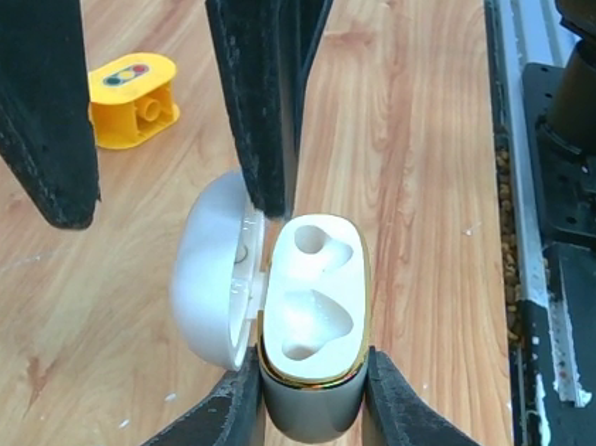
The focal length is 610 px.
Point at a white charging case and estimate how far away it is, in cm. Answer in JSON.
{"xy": [310, 296], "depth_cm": 12.6}
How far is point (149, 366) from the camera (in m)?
0.264
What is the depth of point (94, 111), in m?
0.343
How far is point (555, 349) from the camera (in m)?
0.301
